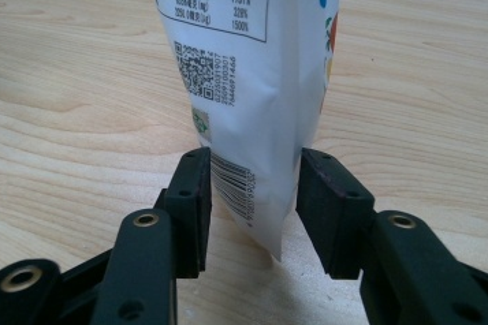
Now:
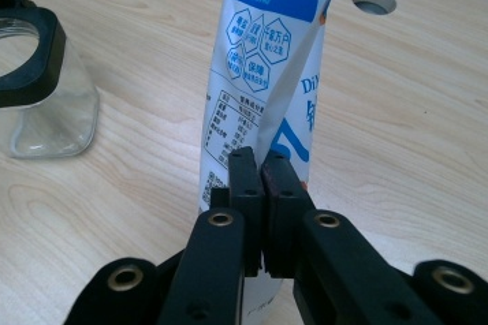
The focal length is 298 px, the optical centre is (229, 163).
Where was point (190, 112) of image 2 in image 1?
[85, 98]
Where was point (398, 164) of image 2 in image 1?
[355, 112]
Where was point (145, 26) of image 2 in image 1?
[38, 28]
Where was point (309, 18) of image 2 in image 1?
moved
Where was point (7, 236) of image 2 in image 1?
out of view
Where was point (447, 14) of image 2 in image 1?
out of view
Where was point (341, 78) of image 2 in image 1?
hidden
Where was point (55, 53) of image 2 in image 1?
out of view
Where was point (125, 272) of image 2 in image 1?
on the gripper
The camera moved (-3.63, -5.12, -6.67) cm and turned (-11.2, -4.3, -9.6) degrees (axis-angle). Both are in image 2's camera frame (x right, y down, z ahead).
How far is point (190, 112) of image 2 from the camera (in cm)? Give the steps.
Match in image 1: (85, 98)
Lens distortion: small
Without the rotation = (85, 98) rotated by (11.2, 4.3, 9.6) degrees = (121, 14)
Parallax in y = 14 - 112 = -98 px
Pixels from centre = 14 - 163 = -149 px
Depth = (focal length × move down - pixels from centre × move ahead) / parallax = (298 × (-5.12) - (-149) × (-6.67)) / (-98) = (-1525.76 - 993.83) / (-98) = -2519.59 / (-98) = 25.7 cm
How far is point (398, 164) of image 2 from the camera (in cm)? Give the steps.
Match in image 1: (355, 112)
Lens distortion: small
Without the rotation = (355, 112) rotated by (11.2, 4.3, 9.6) degrees = (402, 72)
Parallax in y = 72 - 164 = -92 px
Pixels from centre = 72 - 163 = -91 px
Depth = (focal length × move down - pixels from centre × move ahead) / parallax = (298 × (-5.12) - (-91) × (-6.67)) / (-92) = (-1525.76 - 606.97) / (-92) = -2132.73 / (-92) = 23.2 cm
